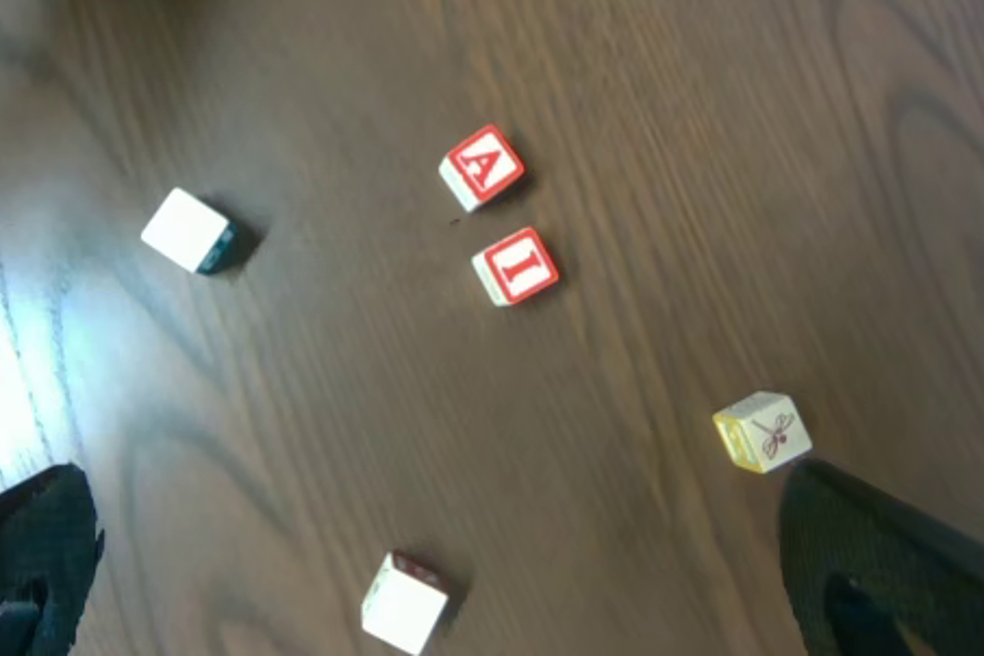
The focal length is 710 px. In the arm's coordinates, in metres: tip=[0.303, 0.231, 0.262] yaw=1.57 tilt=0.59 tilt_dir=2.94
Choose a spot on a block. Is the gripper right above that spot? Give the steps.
Block: at (763, 431)
Where the gripper would land: (358, 405)
Error right in the image ≈ 0.204 m
Error up in the image ≈ -0.012 m
Image right, in the arm's axes = (cos(yaw), sin(yaw)) = (cos(1.57), sin(1.57)) = (0.001, 1.000)
Image up, in the arm's axes = (-sin(yaw), cos(yaw)) = (-1.000, 0.001)
Move = error right · image right + error up · image up = 0.204 · (0.001, 1.000) + (-0.012) · (-1.000, 0.001) = (0.012, 0.204) m
Target = tip + move = (0.303, 0.231) + (0.012, 0.204) = (0.315, 0.435) m
Length of the move = √(0.012² + 0.204²) = 0.204 m
Lined up (within 0.02 m)? 0.204 ≥ 0.02, so no
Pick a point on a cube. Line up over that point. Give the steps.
Cube: at (405, 600)
Where the gripper would land: (358, 405)
Error right in the image ≈ 0.022 m
Error up in the image ≈ -0.088 m
Image right, in the arm's axes = (cos(yaw), sin(yaw)) = (cos(1.57), sin(1.57)) = (0.001, 1.000)
Image up, in the arm's axes = (-sin(yaw), cos(yaw)) = (-1.000, 0.001)
Move = error right · image right + error up · image up = 0.022 · (0.001, 1.000) + (-0.088) · (-1.000, 0.001) = (0.088, 0.022) m
Target = tip + move = (0.303, 0.231) + (0.088, 0.022) = (0.391, 0.253) m
Length of the move = √(0.088² + 0.022²) = 0.091 m
Lined up before the move (within 0.02 m)? 0.091 ≥ 0.02, so no
